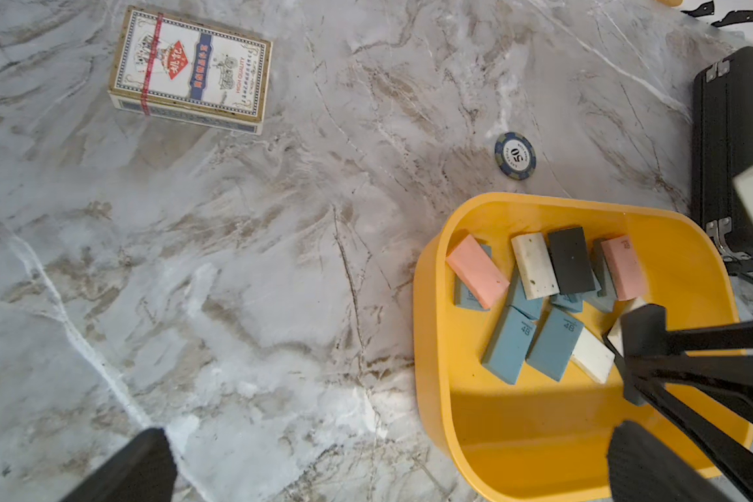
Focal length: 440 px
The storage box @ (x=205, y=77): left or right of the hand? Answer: left
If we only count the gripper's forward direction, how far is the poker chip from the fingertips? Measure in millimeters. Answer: around 285 millimeters
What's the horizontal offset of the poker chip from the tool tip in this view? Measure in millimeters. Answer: right 103 millimeters
